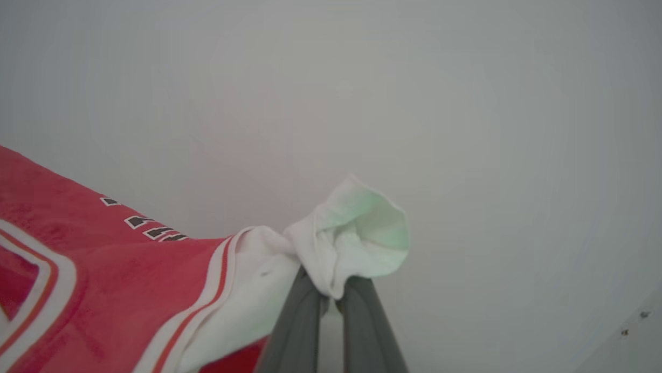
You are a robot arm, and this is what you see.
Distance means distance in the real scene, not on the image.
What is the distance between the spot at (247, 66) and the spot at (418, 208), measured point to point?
~26.0 centimetres.
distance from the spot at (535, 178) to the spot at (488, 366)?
~29.4 centimetres.
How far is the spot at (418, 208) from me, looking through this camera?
~32.4 centimetres.
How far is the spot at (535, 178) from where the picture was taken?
~28.7 centimetres.
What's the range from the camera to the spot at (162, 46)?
~31.5 centimetres.
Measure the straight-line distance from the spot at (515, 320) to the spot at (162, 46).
~57.2 centimetres.
